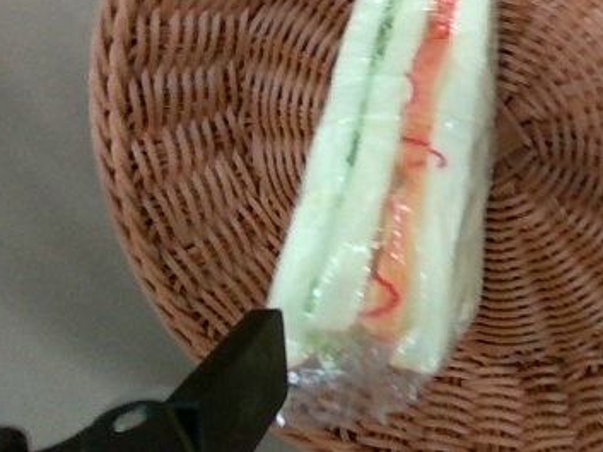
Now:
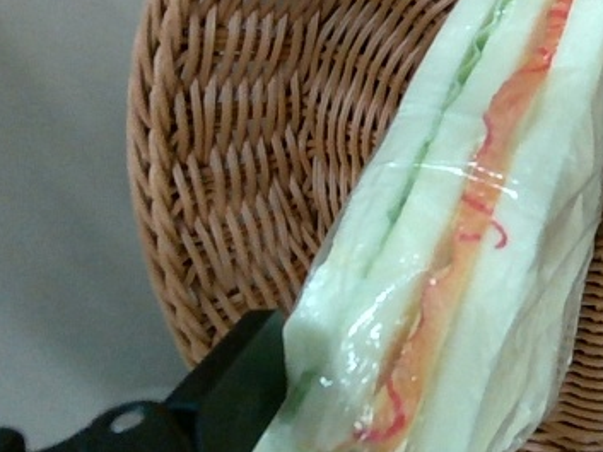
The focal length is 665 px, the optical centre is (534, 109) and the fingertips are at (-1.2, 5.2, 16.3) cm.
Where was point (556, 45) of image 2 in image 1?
[450, 17]
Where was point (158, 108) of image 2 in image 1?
[115, 94]
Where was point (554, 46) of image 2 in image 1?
[449, 19]
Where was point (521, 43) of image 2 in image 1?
[423, 19]
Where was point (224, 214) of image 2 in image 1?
[177, 181]
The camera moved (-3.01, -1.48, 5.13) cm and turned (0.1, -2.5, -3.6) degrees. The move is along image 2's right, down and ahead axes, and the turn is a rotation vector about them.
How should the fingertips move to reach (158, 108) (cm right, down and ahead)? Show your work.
Same point in image 1: (115, 94)
Lens distortion: small
Without the rotation = (115, 94) rotated by (-0.1, 2.5, 3.6) degrees = (156, 71)
Shift in y = 71 - 108 = -37 px
Pixels from centre = 71 - 109 = -38 px
Depth = (focal length * move down - pixels from centre * move ahead) / shift = (665 * (-1.48) - (-38) * 5.13) / (-37) = (-984.2 - (-194.94)) / (-37) = -789.26 / (-37) = 21.3 cm
Right of the camera ≈ -12.2 cm
Down from the camera ≈ 0.0 cm
From the fingertips = (right, down, depth) - fingertips = (-12.2, 0.0, 21.3) - (-1.2, 5.2, 16.3) = (-11.0, -5.2, 5.0) cm
Between the fingers? no
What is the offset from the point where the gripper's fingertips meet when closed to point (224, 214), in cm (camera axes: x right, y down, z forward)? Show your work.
Same point in image 1: (177, 181)
Lens distortion: small
Without the rotation = (177, 181) rotated by (-0.1, 2.5, 3.6) degrees = (210, 159)
Shift in y = 159 - 214 = -55 px
Pixels from centre = 159 - 109 = 50 px
Depth = (focal length * move down - pixels from centre * move ahead) / shift = (665 * (-1.48) - 50 * 5.13) / (-55) = (-984.2 - 256.5) / (-55) = -1240.7 / (-55) = 22.6 cm
Right of the camera = (x - centre x) * depth / focal length = (224 - 534) * 22.6 / 665 = -10.5 cm
Down from the camera = (y - centre y) * depth / focal length = (214 - 109) * 22.6 / 665 = 3.6 cm
From the fingertips = (right, down, depth) - fingertips = (-10.5, 3.6, 22.6) - (-1.2, 5.2, 16.3) = (-9.3, -1.6, 6.3) cm
Between the fingers? no
